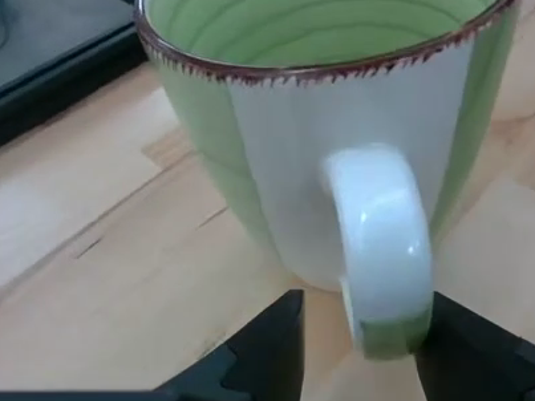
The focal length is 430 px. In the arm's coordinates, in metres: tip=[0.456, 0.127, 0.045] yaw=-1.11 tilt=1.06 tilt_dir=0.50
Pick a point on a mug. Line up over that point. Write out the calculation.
Mug: at (274, 86)
Spot straight below the gripper: (354, 377)
Gap right in the picture ≈ -0.013 m
Gap up in the picture ≈ 0.011 m
Picture right, in the arm's axes = (cos(yaw), sin(yaw)) = (cos(-1.11), sin(-1.11)) = (0.445, -0.896)
Picture up, in the arm's axes = (-sin(yaw), cos(yaw)) = (0.896, 0.445)
Move = gap right * picture right + gap up * picture up = -0.013 * (0.445, -0.896) + 0.011 * (0.896, 0.445) = (0.004, 0.017) m
New position = tip + move = (0.456, 0.127) + (0.004, 0.017) = (0.460, 0.144) m
Distance to move = sqrt(0.004^2 + 0.017^2) = 0.017 m
Already lined up (within 0.02 m)? 0.017 < 0.02, so yes
